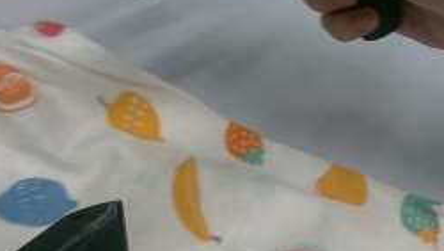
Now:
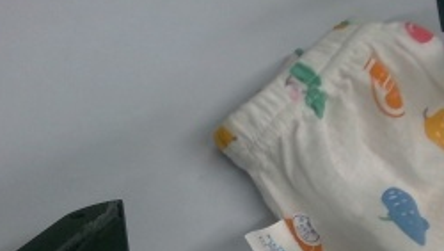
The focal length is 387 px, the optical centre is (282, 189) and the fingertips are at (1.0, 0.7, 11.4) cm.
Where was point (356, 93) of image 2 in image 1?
out of view
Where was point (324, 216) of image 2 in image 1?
out of view
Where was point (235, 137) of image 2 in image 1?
out of view
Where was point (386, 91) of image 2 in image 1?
out of view
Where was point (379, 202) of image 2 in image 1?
out of view
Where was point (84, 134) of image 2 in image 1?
out of view
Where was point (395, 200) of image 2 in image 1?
[22, 190]
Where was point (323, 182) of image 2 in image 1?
out of view
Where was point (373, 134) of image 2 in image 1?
[6, 133]
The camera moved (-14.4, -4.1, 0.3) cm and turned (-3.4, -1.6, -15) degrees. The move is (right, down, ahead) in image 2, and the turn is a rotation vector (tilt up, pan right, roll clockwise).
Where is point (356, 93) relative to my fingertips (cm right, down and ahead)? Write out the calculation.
In image 1: out of view, so can't triangulate
Depth by eye ≈ 15.7 cm
Right of the camera = (x − centre x) × depth / focal length = (356 − 282) × 15.7 / 387 = 3.0 cm
Down from the camera = (y − centre y) × depth / focal length = (93 − 189) × 15.7 / 387 = -3.9 cm
From the fingertips = (right, down, depth) − fingertips = (3.0, -3.9, 15.7) − (1.0, 0.7, 11.4) = (2.0, -4.6, 4.3) cm
Between the fingers? no
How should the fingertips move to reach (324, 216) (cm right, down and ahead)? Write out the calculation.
In image 1: out of view, so can't triangulate
Depth by eye ≈ 14.7 cm
Right of the camera = (x − centre x) × depth / focal length = (324 − 282) × 14.7 / 387 = 1.6 cm
Down from the camera = (y − centre y) × depth / focal length = (216 − 189) × 14.7 / 387 = 1.0 cm
From the fingertips = (right, down, depth) − fingertips = (1.6, 1.0, 14.7) − (1.0, 0.7, 11.4) = (0.6, 0.3, 3.3) cm
Between the fingers? no
